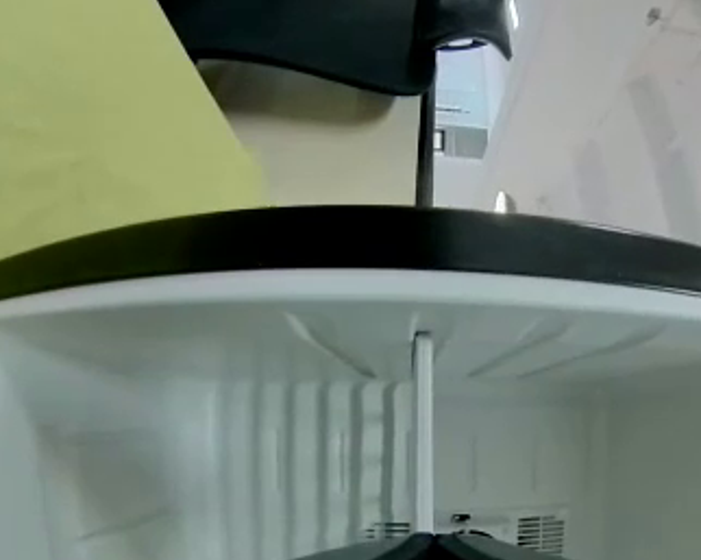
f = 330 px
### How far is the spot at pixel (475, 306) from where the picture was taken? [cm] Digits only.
9.1

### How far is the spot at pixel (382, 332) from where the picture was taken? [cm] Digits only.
13.5

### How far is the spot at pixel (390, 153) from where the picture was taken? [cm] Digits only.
59.9

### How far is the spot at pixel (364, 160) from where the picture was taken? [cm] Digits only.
59.7

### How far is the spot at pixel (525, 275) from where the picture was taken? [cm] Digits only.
8.7

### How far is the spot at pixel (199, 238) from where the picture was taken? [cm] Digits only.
10.9

